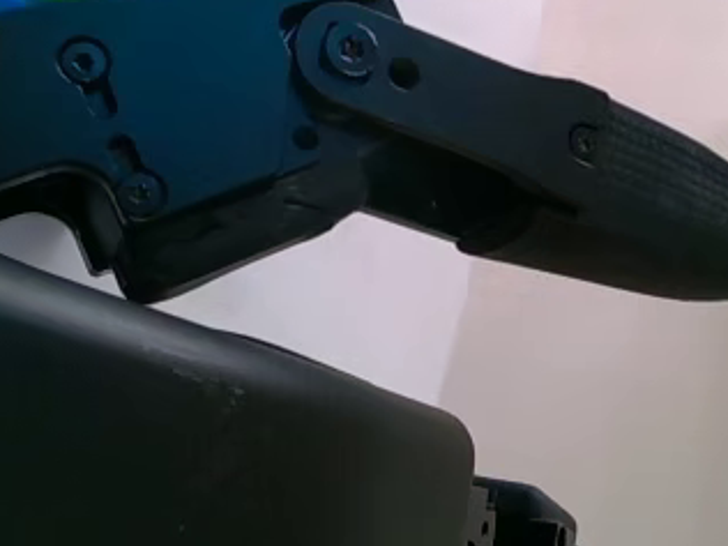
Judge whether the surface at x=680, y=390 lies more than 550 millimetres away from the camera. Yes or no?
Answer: yes
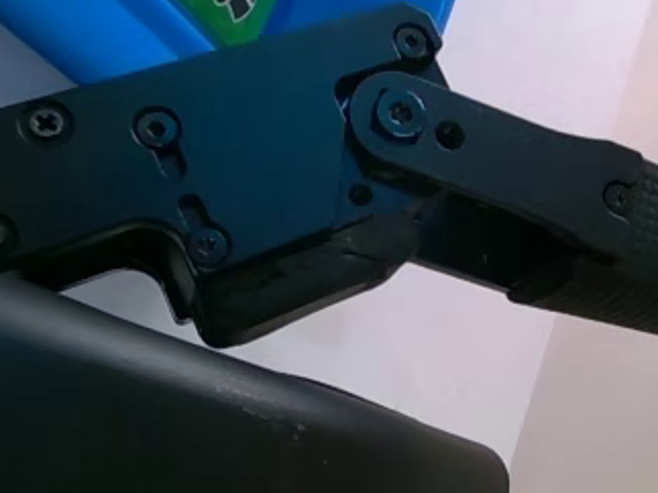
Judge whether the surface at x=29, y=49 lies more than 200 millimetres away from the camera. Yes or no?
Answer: yes
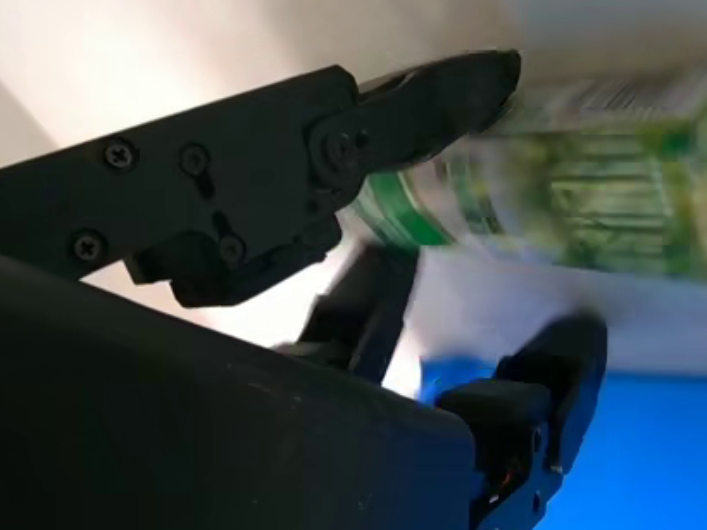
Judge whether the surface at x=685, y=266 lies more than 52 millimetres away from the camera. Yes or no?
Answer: yes
